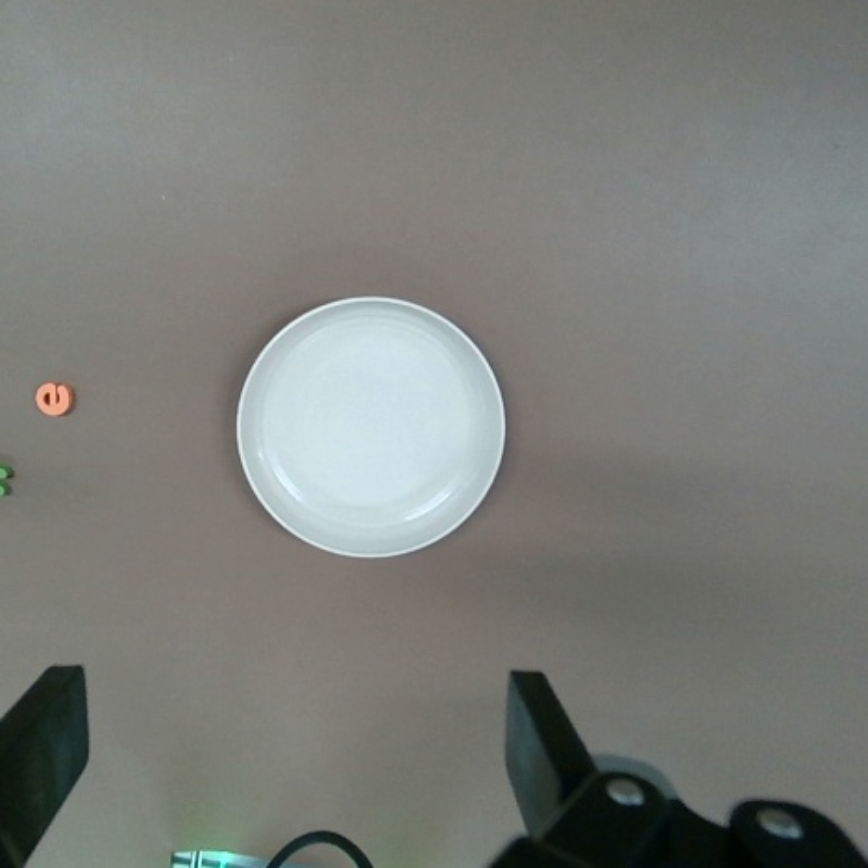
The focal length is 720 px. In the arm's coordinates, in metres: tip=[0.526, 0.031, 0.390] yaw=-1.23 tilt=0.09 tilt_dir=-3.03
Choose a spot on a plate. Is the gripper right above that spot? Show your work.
Plate: at (372, 419)
Going straight down, the gripper lands at: (341, 399)
Offset right in the image ~ 0.023 m
Offset up in the image ~ -0.016 m
Image right, in the arm's axes = (cos(yaw), sin(yaw)) = (cos(-1.23), sin(-1.23)) = (0.334, -0.942)
Image up, in the arm's axes = (-sin(yaw), cos(yaw)) = (0.942, 0.334)
Move = offset right * image right + offset up * image up = 0.023 * (0.334, -0.942) + (-0.016) * (0.942, 0.334) = (-0.007, -0.027) m
Goal = tip + move = (0.526, 0.031) + (-0.007, -0.027) = (0.519, 0.004) m
Length of the move = sqrt((-0.007)**2 + (-0.027)**2) = 0.028 m
Lined up (within 0.02 m)? 0.028 >= 0.02, so no
